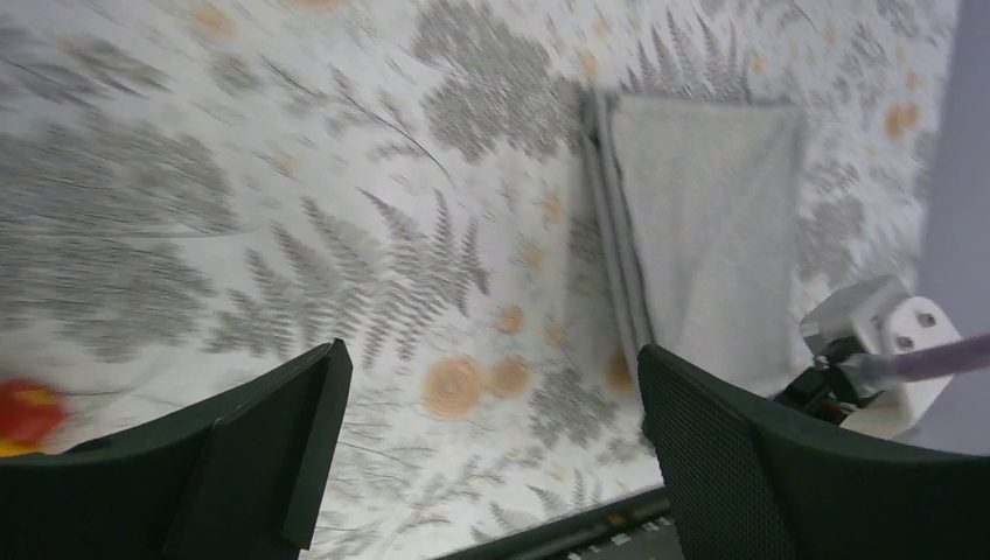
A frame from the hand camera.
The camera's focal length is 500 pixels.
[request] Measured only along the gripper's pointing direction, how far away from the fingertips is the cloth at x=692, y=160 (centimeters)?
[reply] 24.5 cm
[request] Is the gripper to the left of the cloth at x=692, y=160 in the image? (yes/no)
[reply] yes
